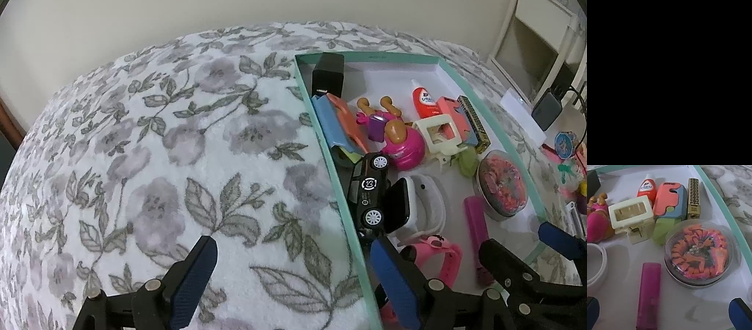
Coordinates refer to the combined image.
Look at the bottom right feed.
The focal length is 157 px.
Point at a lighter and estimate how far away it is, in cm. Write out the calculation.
Position in the image: (648, 302)
Edges: (638, 303), (659, 304)
Apparent size = sqrt((659 - 638)^2 + (304 - 303)^2) = 21 px
True size ≈ 2.0 cm
Depth = focal length * true size / apparent size = 157 * 2.0 / 21 = 15.0 cm
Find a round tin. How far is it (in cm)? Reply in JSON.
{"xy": [698, 251], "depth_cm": 14.9}
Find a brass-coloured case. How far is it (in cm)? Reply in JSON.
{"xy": [694, 198], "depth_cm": 19.4}
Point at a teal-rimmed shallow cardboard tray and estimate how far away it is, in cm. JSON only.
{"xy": [749, 251], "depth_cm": 14.1}
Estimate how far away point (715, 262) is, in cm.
14.0
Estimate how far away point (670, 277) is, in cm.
16.2
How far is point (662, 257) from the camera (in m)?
0.173
